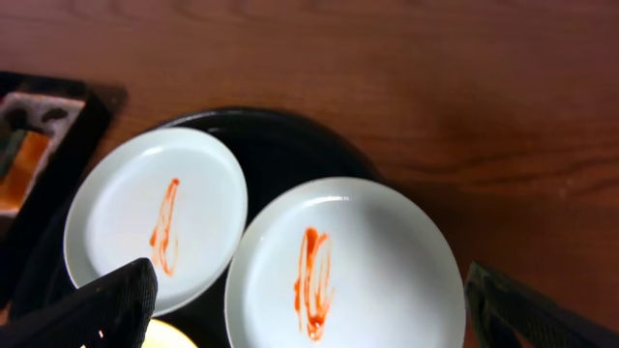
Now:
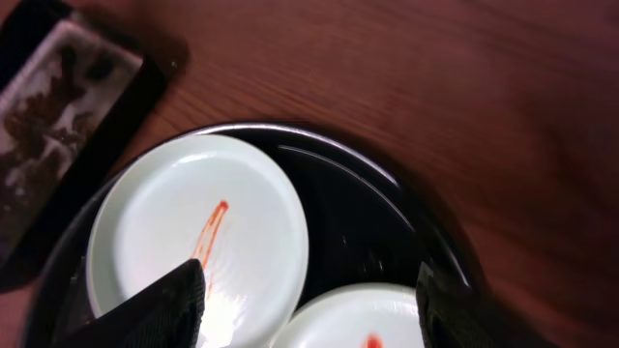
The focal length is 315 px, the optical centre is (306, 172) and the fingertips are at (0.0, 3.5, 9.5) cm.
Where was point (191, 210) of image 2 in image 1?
[149, 193]
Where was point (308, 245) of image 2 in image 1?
[247, 194]
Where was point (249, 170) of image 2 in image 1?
[193, 152]
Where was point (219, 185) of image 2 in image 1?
[169, 168]
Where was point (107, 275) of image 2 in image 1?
[82, 261]
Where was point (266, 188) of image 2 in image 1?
[209, 162]
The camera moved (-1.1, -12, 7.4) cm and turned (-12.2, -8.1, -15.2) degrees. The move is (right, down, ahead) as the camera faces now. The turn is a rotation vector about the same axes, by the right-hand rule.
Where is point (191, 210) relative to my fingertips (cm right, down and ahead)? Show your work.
In image 1: (149, 193)
Lens distortion: small
Without the rotation = (149, 193) rotated by (12.2, 8.1, 15.2) degrees = (207, 92)
Disparity in y = 92 - 210 = -118 px
Pixels from centre = 92 - 172 = -80 px
Depth = (focal length * move down - pixels from centre * move ahead) / disparity = (315 * (-12) - (-80) * 7.4) / (-118) = (-3780 - (-592)) / (-118) = -3188 / (-118) = 27.0 cm
Right of the camera: about -10.0 cm
Down from the camera: about 3.2 cm
Offset = (right, down, depth) - fingertips = (-10.0, 3.2, 27.0) - (0.0, 3.5, 9.5) = (-10.0, -0.3, 17.5) cm
Is that point where the fingertips would close? no
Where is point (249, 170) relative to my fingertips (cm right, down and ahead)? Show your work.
In image 1: (193, 152)
Lens distortion: small
Without the rotation = (193, 152) rotated by (12.2, 8.1, 15.2) degrees = (255, 62)
Disparity in y = 62 - 170 = -108 px
Pixels from centre = 62 - 172 = -110 px
Depth = (focal length * move down - pixels from centre * move ahead) / disparity = (315 * (-12) - (-110) * 7.4) / (-108) = (-3780 - (-814)) / (-108) = -2966 / (-108) = 27.5 cm
Right of the camera = (x - centre x) * depth / focal length = (249 - 306) * 27.5 / 315 = -5.0 cm
Down from the camera = (y - centre y) * depth / focal length = (170 - 172) * 27.5 / 315 = -0.2 cm
Offset = (right, down, depth) - fingertips = (-5.0, -0.2, 27.5) - (0.0, 3.5, 9.5) = (-5.0, -3.7, 18.0) cm
Is that point where the fingertips would close? no
